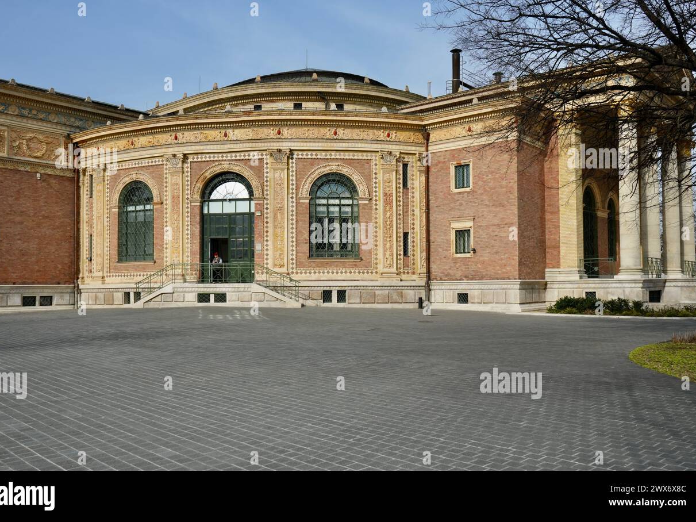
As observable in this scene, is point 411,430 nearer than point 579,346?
Yes

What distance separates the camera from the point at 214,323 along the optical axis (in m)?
20.3

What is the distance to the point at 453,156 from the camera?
1231 inches

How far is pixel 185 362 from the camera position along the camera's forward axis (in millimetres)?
12286

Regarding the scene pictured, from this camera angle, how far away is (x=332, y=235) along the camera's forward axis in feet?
103

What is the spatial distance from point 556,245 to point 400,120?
10.1 m

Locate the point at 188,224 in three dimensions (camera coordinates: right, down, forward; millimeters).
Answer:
(-8203, -1881, 31679)

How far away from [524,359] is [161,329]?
36.3 ft

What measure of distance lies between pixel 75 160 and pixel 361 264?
1727 centimetres

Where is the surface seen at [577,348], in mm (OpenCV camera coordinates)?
(5385, 2058, 14543)

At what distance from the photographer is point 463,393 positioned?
9.20 meters

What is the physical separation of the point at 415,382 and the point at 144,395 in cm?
424

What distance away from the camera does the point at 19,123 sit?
3197 cm

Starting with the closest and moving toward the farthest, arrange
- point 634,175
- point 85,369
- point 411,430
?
1. point 411,430
2. point 85,369
3. point 634,175

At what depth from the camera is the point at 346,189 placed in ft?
104

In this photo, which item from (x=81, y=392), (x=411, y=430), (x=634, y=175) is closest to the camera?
(x=411, y=430)

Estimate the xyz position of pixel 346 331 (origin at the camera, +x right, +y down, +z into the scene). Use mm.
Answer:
(-35, 2097, 18219)

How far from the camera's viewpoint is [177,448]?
6.34 metres

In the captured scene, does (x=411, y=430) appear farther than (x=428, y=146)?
No

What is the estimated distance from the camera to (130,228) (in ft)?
109

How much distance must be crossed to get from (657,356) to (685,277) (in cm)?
2202

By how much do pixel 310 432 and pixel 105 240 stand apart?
2964cm
